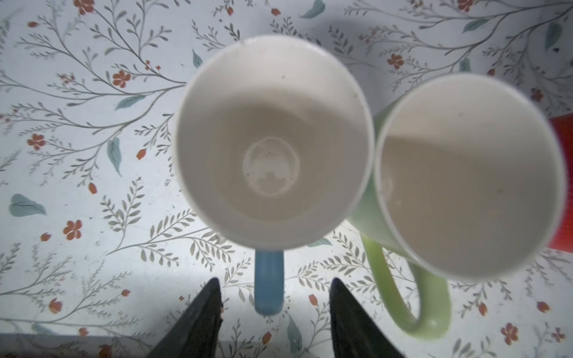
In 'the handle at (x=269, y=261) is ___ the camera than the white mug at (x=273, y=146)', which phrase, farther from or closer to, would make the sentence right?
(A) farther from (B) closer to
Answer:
B
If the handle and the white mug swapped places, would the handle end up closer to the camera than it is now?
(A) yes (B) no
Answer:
B
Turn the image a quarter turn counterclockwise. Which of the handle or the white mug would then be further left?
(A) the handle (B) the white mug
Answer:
B
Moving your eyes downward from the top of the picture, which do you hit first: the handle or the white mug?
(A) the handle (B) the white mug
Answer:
B
